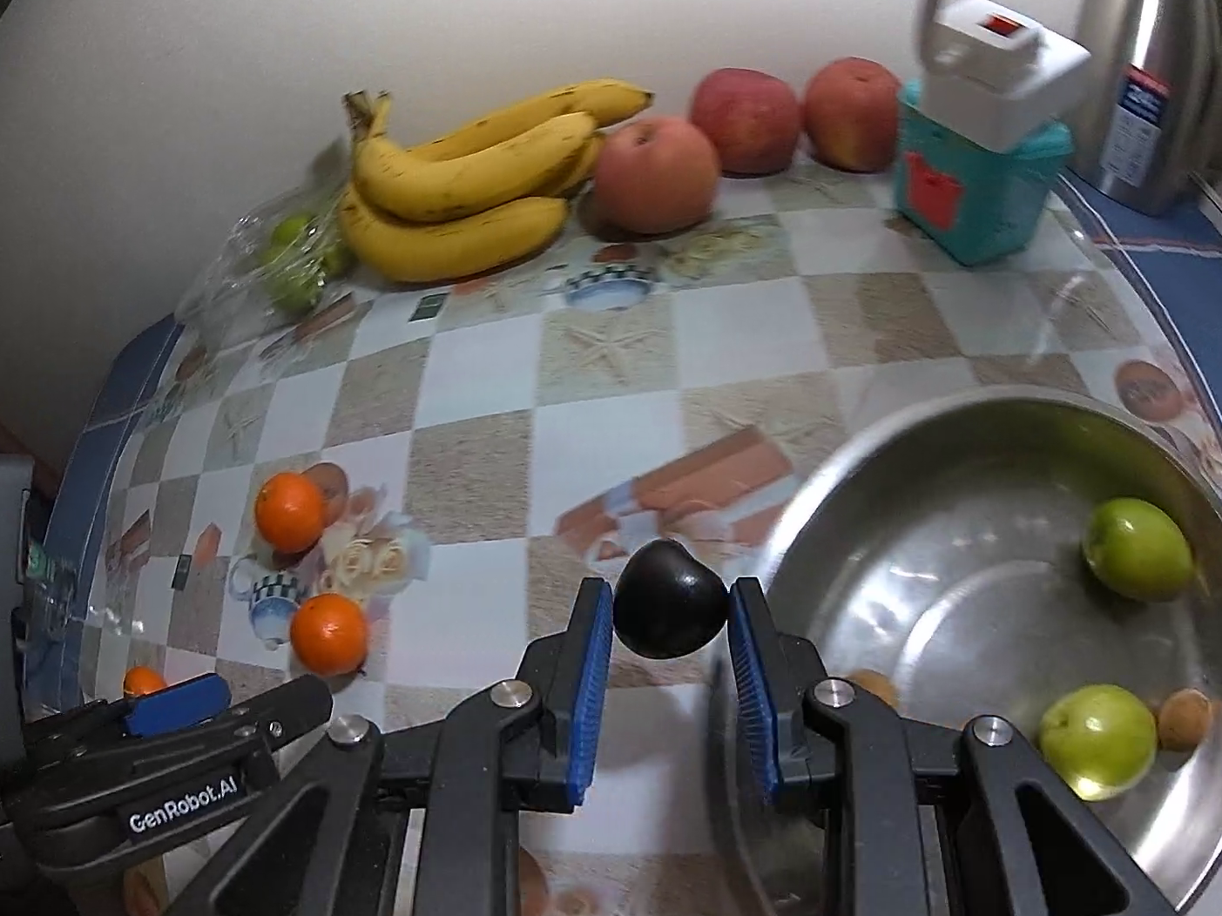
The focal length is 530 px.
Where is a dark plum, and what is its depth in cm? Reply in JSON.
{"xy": [669, 612], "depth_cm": 11.8}
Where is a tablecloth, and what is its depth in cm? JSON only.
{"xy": [493, 381], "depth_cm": 25.0}
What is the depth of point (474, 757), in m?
0.061
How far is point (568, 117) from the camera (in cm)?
26.2
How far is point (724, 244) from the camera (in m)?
0.276
